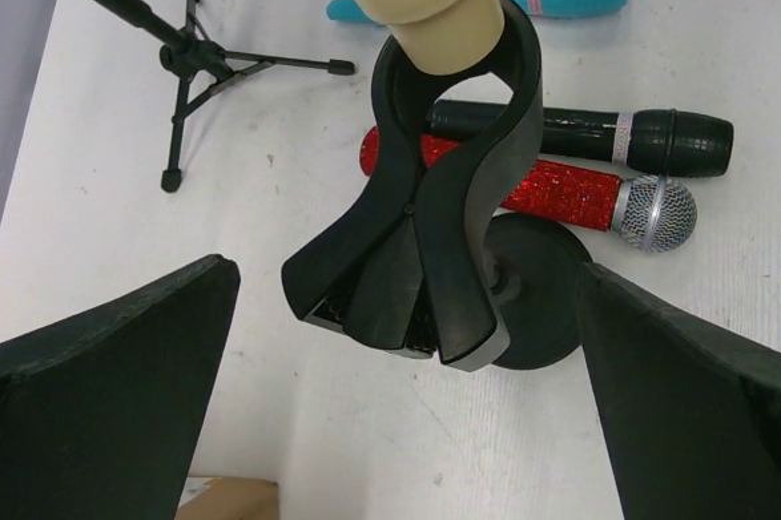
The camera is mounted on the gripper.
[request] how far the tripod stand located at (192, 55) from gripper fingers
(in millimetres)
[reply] 366
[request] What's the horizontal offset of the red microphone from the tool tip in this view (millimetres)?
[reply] 141 right
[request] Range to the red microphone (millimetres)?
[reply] 358
